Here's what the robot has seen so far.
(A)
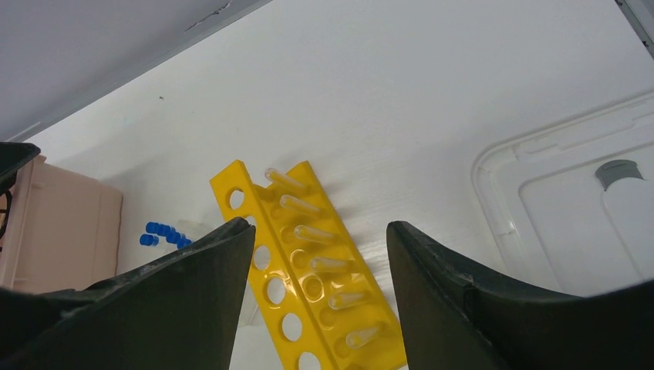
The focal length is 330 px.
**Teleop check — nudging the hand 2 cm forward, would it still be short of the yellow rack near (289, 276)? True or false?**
true

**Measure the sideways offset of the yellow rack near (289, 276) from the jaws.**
left 2.6 cm

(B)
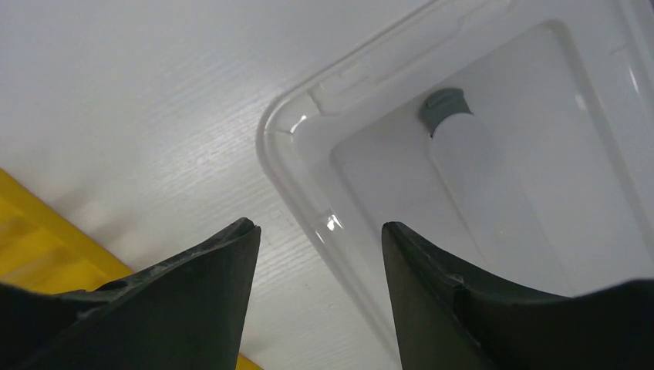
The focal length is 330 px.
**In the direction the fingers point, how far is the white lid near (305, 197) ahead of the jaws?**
about 5.2 cm

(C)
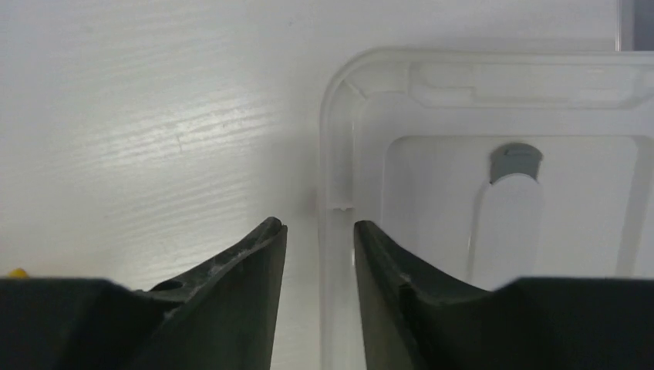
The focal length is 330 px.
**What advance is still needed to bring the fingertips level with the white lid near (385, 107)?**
about 5.9 cm

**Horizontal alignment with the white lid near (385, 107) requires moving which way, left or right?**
right

